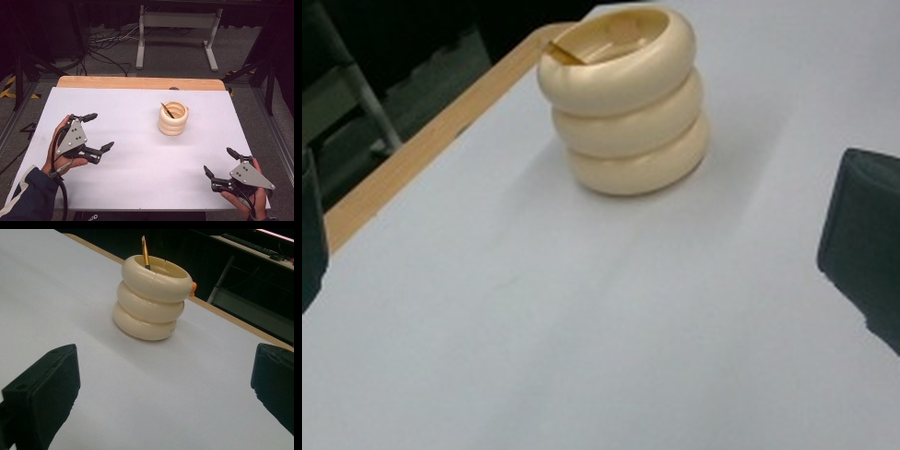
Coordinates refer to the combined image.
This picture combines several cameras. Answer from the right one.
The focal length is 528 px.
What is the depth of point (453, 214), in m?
0.418
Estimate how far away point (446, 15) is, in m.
2.724
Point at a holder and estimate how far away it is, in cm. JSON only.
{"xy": [624, 101], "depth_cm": 31.1}
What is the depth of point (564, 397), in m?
0.263
